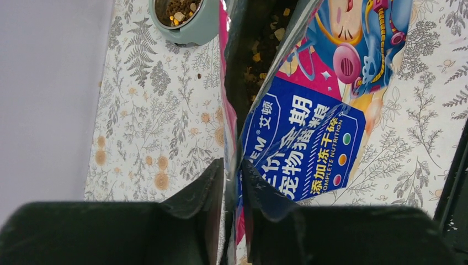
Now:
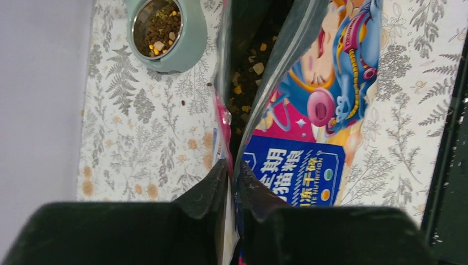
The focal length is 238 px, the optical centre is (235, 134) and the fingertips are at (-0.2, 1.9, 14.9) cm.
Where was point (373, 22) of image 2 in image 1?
out of view
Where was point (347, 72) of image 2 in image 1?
[374, 33]
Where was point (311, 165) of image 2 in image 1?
[331, 125]
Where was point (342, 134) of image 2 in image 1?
[365, 99]
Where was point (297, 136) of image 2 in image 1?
[322, 88]
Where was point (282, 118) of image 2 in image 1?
[307, 66]
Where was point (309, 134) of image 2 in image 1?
[335, 90]
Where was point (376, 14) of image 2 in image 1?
out of view
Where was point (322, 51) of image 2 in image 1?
[351, 5]
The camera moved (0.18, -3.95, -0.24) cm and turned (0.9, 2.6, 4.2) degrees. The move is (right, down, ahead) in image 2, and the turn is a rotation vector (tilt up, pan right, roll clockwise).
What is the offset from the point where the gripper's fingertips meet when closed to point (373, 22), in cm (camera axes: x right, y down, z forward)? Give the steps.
Match in image 1: out of view, so can't triangulate
Depth by eye ~ 20.6 cm
Right of the camera ~ 12.2 cm
Down from the camera ~ -9.8 cm
Offset = (right, down, depth) - fingertips = (12.2, -9.8, 20.6) - (-0.2, 1.9, 14.9) = (12.4, -11.7, 5.7) cm
Between the fingers? no
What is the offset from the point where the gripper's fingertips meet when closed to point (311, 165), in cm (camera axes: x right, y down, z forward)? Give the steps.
Match in image 1: (331, 125)
Lens distortion: small
Corrected for the turn = (331, 125) rotated by (-0.9, -2.6, -4.2) degrees = (318, 122)
Parallax in y = 122 - 165 = -43 px
Pixels from centre = 122 - 134 = -12 px
Depth = (focal length * move down - pixels from centre * move ahead) / parallax = (238 * (-3.95) - (-12) * (-0.24)) / (-43) = (-940.1 - 2.88) / (-43) = -942.98 / (-43) = 21.9 cm
Right of the camera = (x - centre x) * depth / focal length = (311 - 235) * 21.9 / 238 = 7.0 cm
Down from the camera = (y - centre y) * depth / focal length = (165 - 134) * 21.9 / 238 = 2.9 cm
Offset = (right, down, depth) - fingertips = (7.0, 2.9, 21.9) - (-0.2, 1.9, 14.9) = (7.2, 1.0, 7.0) cm
Between the fingers? no
